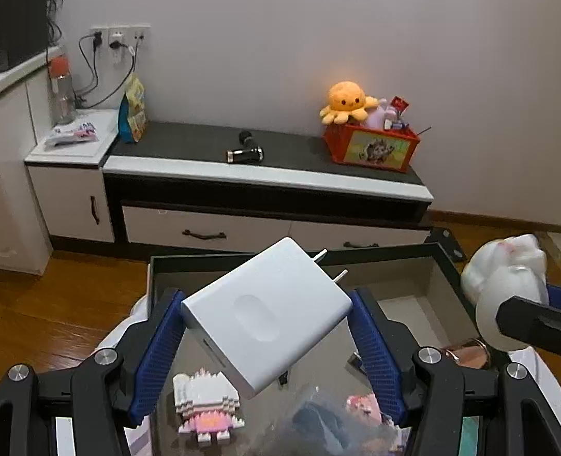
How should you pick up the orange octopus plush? Grip its soft round head gently and lift it straight up so that nothing beside it gets knocked over.
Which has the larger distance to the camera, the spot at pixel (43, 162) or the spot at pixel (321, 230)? the spot at pixel (321, 230)
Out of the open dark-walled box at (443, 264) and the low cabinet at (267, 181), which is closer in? the open dark-walled box
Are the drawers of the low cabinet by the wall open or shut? The drawers of the low cabinet are shut.
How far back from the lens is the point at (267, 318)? 10 cm
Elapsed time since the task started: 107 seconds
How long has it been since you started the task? It has been 107 seconds since the task started.
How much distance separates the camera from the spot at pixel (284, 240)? 12 cm
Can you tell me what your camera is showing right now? A white, diamond-shaped object is in front of an open dark-edged box with a few items in it, with a low cabinet, a plush octopus and a red box by the wall behind.
